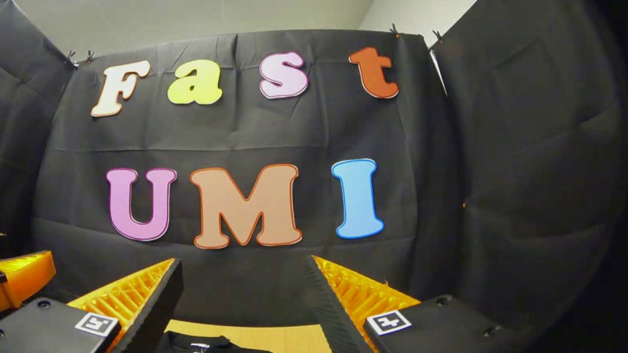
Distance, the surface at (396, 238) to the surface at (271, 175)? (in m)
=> 0.512
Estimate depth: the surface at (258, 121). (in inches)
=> 36.4
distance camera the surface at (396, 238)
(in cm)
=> 88.3
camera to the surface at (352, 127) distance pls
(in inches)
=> 38.5
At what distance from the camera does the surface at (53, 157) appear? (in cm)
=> 72.8
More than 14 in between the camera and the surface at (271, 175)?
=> yes
